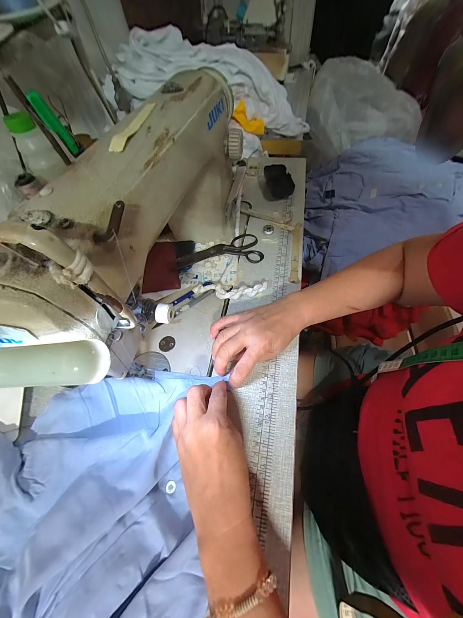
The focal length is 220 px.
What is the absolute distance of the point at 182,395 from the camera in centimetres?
29.2

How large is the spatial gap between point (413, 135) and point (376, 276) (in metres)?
1.220

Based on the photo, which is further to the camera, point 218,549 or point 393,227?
point 393,227

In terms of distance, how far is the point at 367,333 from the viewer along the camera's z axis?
616 millimetres

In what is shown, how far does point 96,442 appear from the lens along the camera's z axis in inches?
9.43

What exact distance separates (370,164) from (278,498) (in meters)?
0.776

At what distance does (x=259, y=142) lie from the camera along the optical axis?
61.2cm

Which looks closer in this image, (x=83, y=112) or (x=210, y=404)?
(x=210, y=404)

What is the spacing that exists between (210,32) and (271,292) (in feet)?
4.602

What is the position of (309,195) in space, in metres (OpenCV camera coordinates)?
(0.239, -0.348, 0.687)

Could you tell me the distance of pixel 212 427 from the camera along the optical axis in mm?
209

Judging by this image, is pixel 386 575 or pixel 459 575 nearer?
pixel 459 575

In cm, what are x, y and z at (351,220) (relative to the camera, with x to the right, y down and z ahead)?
(29.1, -21.4, 54.4)

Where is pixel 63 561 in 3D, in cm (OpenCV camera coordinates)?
(-13.3, 19.9, 17.7)

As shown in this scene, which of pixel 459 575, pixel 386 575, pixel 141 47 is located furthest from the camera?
pixel 141 47

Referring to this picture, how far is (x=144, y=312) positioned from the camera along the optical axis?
0.212m

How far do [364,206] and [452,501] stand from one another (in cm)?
59.1

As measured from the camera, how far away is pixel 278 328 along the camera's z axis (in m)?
0.284

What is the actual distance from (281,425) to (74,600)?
0.221 m

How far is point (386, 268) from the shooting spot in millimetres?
322

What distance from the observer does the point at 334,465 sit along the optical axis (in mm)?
342

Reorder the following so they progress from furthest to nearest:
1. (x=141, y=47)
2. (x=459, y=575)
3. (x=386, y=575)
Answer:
(x=141, y=47), (x=386, y=575), (x=459, y=575)

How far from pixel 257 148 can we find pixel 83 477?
76.2cm
